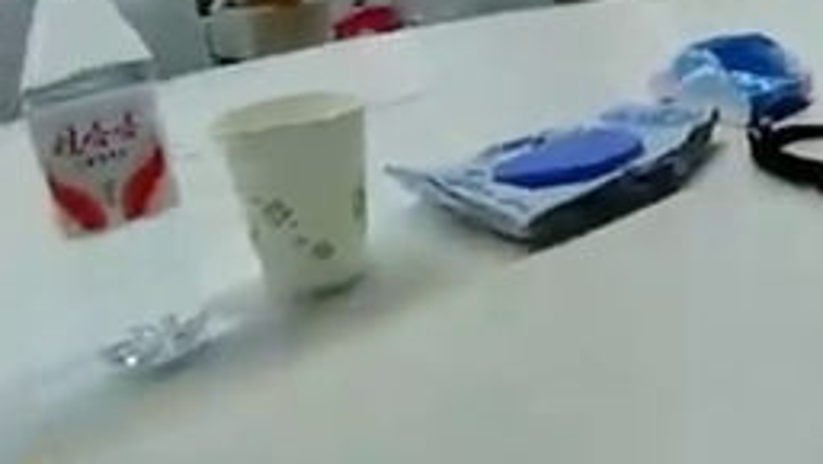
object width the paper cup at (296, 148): 54 mm
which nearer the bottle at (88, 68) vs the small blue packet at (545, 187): The bottle
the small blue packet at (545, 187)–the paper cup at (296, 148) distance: 155 mm
